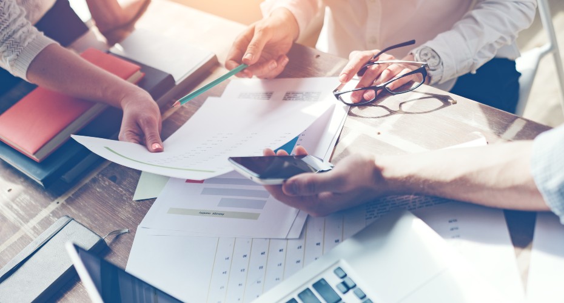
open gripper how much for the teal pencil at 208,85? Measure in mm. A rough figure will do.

7 millimeters

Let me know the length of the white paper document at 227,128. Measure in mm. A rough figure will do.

304 millimeters

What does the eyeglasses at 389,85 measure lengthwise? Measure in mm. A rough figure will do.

118 millimeters

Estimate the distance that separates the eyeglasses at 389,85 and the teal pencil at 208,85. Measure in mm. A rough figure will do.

227 millimeters

